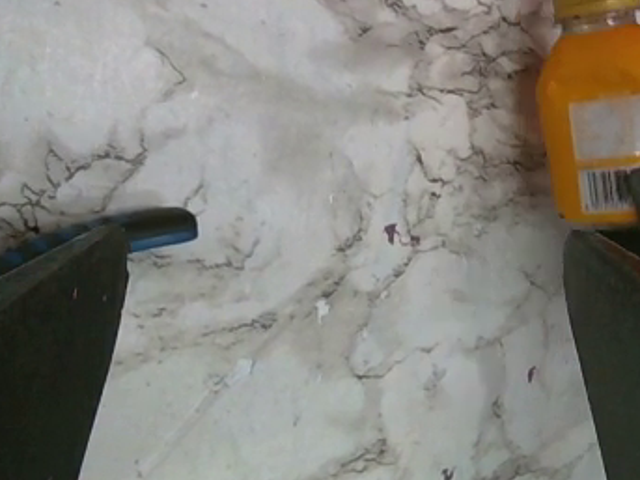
Prompt: Need the left-right offset of the small orange bottle wrt the fingertips.
Response: 10.9 cm right.

Prompt: If the gripper moves 9 cm in the direction it points, is it still short of the small orange bottle, or not?
Response: Yes.

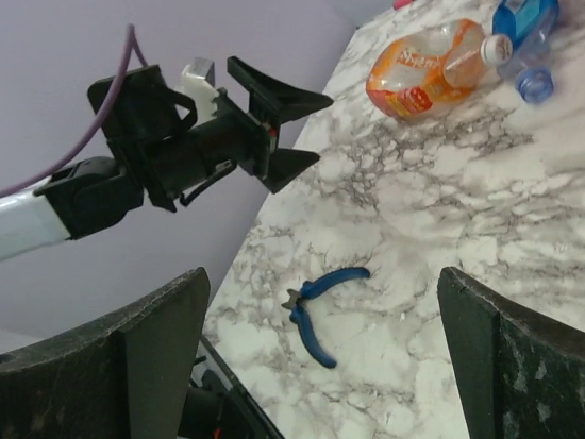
Prompt: Need the left-right offset of the bottle located at 431,69 wrt the fingertips.
Response: 11.5 cm right.

Prompt: If the gripper moves 20 cm in the direction it points, is it still short of the bottle located at 431,69, or not?
Response: Yes.

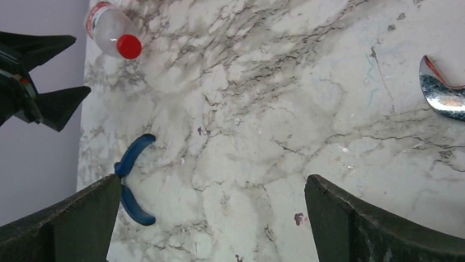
Prompt: Need the left-right offset of the red cap wrt the fingertips.
Response: 12.1 cm left.

Prompt: If the gripper moves 70 cm in the direction it points, is it still short of the red cap, or not?
Response: No.

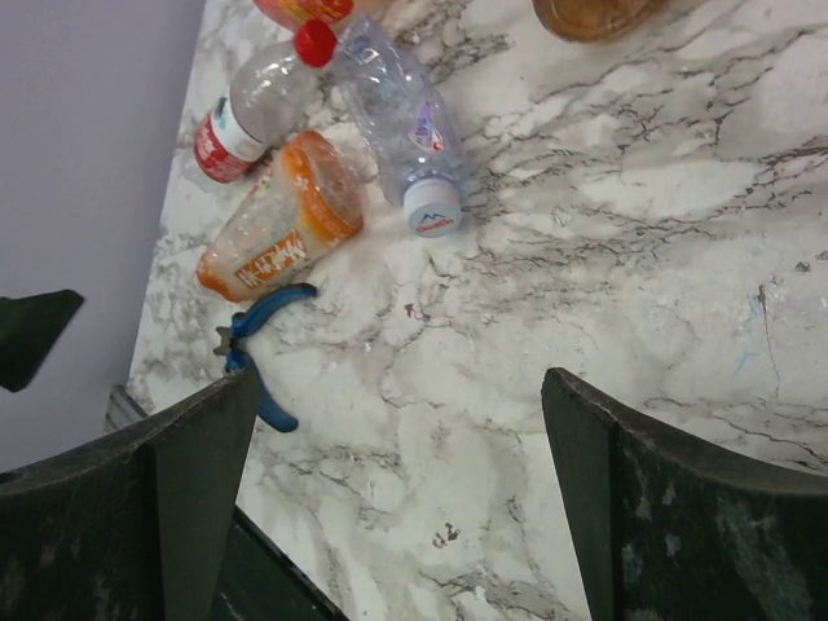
Prompt: Need the left-right offset of the bottle located at 260,109 wrt the fingertips.
Response: 12.5 cm left.

Prompt: If the gripper moves 15 cm in the direction it points, is it still short of the bottle located at 260,109, or not?
Response: Yes.

